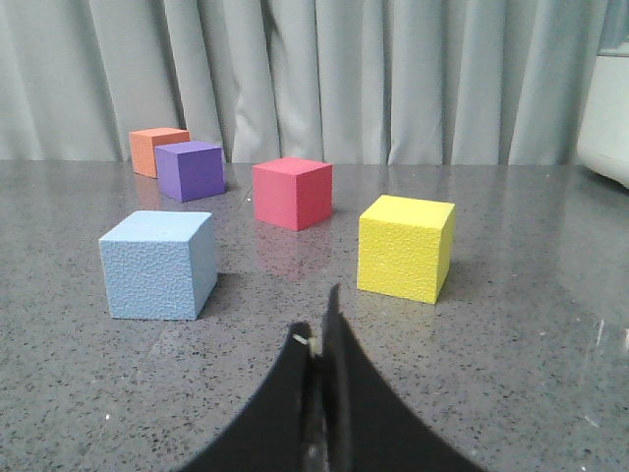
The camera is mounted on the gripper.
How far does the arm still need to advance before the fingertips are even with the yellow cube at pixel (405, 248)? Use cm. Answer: Roughly 22.1 centimeters.
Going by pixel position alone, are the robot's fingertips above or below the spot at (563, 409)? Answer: The robot's fingertips appear above the spot at (563, 409) in the picture.
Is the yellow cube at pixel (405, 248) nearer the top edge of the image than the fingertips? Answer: Yes.
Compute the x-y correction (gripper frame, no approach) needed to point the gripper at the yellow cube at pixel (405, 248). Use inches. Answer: Shift 2.5 inches right and 2.6 inches down.
